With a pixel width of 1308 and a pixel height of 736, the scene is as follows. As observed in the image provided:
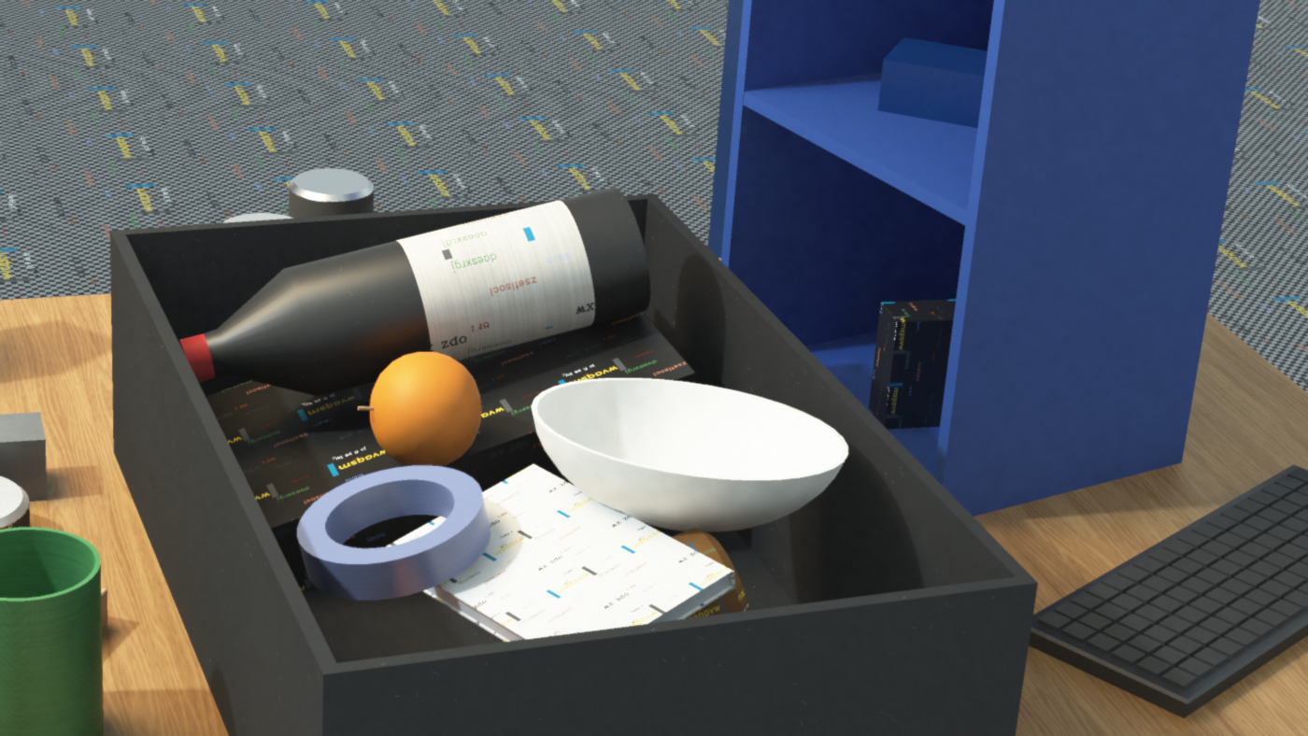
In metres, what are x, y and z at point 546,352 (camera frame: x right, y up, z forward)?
(-0.074, 0.011, 1.813)

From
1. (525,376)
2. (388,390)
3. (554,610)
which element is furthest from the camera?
(525,376)

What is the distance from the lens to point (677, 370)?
1.76 metres

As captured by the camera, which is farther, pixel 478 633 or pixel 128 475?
pixel 128 475

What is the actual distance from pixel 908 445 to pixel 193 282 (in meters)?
0.54

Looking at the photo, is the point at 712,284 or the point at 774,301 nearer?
the point at 712,284

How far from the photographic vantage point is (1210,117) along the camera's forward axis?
1.86m

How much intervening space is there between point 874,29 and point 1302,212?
11.162ft

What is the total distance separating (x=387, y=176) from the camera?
5069mm

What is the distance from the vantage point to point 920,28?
2056 millimetres

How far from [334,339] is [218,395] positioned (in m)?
0.16

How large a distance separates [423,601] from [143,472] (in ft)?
0.71

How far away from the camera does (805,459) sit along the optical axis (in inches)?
64.39

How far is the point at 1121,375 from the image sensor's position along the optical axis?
191.9 centimetres

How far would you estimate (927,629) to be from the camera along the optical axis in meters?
1.44

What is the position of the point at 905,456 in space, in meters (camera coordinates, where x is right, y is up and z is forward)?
(0.150, -0.053, 1.584)

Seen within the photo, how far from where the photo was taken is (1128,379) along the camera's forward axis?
75.79 inches

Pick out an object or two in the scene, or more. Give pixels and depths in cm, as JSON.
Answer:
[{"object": "book", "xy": [573, 565], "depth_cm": 150.6}]
